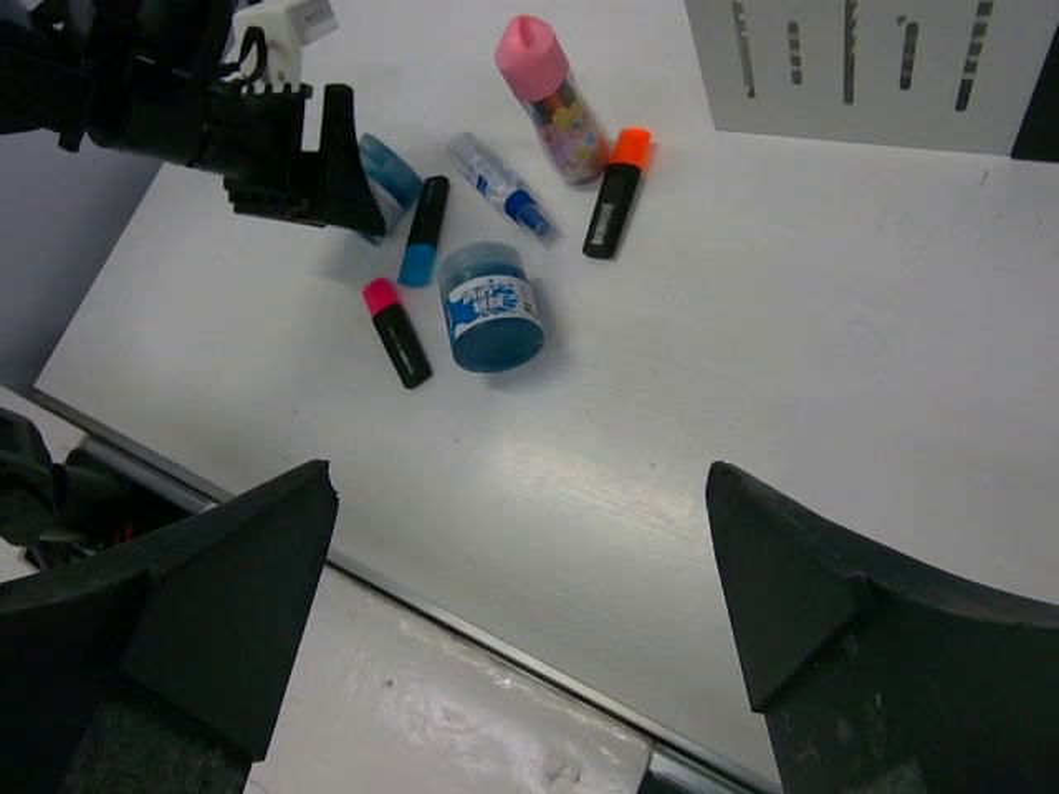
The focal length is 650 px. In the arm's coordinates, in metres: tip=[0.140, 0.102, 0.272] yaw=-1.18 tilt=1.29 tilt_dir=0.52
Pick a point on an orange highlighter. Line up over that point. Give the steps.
Orange highlighter: pixel (631, 156)
Spot straight below the gripper: (719, 587)
Error right in the picture ≈ -0.030 m
Error up in the picture ≈ 0.307 m
Picture right, in the arm's axes = (cos(yaw), sin(yaw)) = (cos(-1.18), sin(-1.18)) = (0.381, -0.925)
Picture up, in the arm's axes = (-sin(yaw), cos(yaw)) = (0.925, 0.381)
Move = error right × picture right + error up × picture up = -0.030 × (0.381, -0.925) + 0.307 × (0.925, 0.381) = (0.273, 0.145) m
Goal = tip + move = (0.140, 0.102) + (0.273, 0.145) = (0.413, 0.247) m
Length of the move = √(0.273² + 0.145²) = 0.309 m
Lined up to begin with (within 0.02 m)? 0.309 ≥ 0.02, so no
